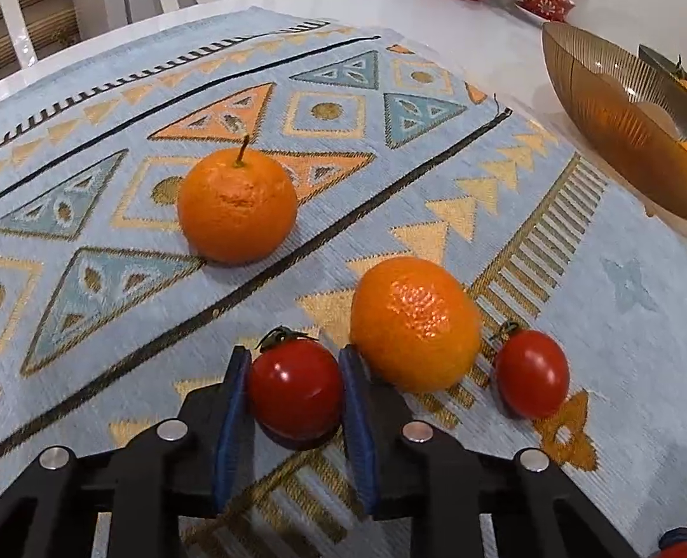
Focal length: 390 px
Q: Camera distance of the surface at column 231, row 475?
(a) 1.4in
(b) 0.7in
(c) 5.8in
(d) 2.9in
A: d
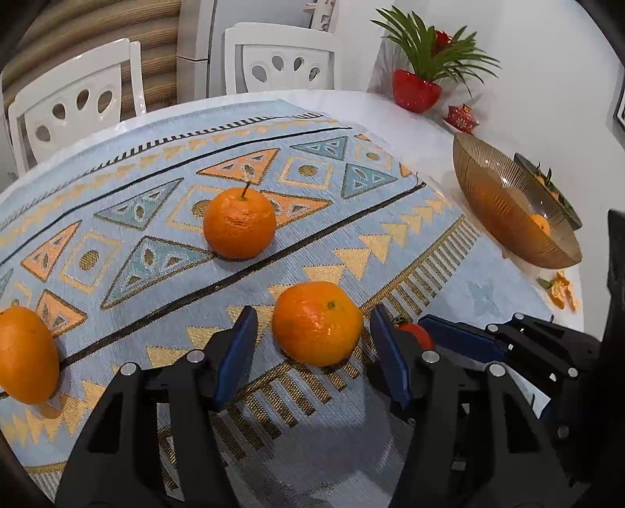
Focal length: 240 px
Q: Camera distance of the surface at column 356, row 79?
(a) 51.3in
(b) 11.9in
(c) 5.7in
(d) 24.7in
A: d
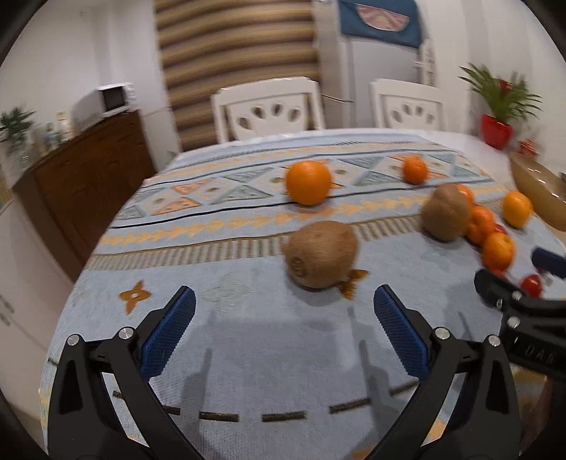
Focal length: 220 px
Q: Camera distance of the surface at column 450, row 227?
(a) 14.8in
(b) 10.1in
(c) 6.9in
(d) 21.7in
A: c
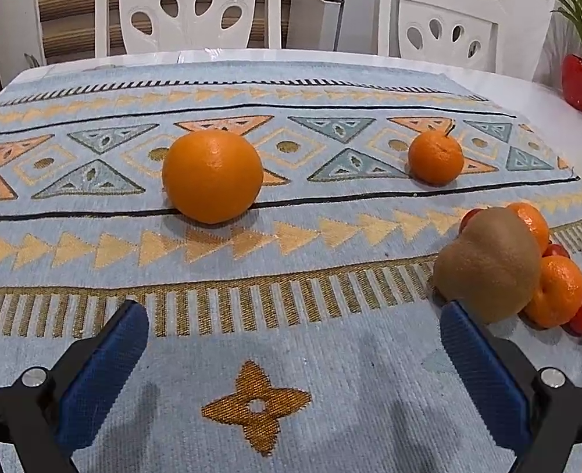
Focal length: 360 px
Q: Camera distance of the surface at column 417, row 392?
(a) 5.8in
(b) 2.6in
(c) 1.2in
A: a
